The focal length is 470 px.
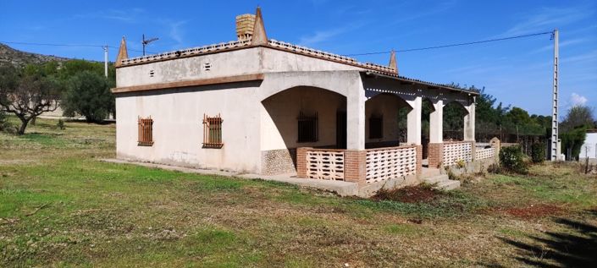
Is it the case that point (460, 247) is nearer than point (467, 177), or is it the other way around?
point (460, 247)

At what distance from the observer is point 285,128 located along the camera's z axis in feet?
46.6

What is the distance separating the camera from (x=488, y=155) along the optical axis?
816 inches

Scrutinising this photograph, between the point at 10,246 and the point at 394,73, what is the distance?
1661 cm

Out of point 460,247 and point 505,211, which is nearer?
point 460,247

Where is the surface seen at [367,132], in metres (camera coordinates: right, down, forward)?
(2.67, -0.07, 18.11)

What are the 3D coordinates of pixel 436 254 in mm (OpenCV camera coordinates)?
(1890, 1658, 6449)

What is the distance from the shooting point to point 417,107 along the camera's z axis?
568 inches

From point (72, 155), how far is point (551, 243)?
61.7ft

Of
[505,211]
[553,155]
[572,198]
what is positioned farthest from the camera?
[553,155]

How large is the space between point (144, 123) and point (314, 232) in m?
11.7

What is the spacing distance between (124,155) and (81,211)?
421 inches

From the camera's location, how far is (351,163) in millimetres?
11727

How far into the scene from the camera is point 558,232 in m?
8.39

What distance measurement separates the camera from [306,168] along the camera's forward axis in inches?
505

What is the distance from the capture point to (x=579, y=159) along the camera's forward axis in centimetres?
2561

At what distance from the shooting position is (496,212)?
10.2 metres

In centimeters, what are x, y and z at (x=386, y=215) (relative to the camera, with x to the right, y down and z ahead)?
(171, 158, 914)

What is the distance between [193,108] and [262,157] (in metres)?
3.40

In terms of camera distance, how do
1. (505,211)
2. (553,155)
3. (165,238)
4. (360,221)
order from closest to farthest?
1. (165,238)
2. (360,221)
3. (505,211)
4. (553,155)

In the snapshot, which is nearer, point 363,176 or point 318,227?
point 318,227

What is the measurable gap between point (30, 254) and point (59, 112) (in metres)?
65.8

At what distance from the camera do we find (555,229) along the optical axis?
8602 mm
